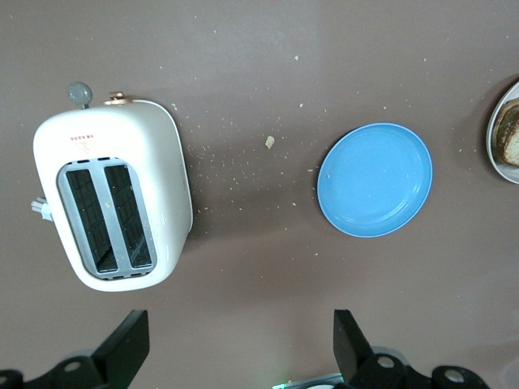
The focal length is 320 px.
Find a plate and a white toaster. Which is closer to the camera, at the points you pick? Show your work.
Plate: at (375, 174), depth ≈ 53.5 cm
White toaster: at (110, 165), depth ≈ 34.1 cm
Comparison: 34.1 < 53.5
Closer to the camera: white toaster
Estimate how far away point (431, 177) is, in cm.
52.3
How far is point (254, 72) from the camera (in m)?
0.470
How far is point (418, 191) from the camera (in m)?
0.542
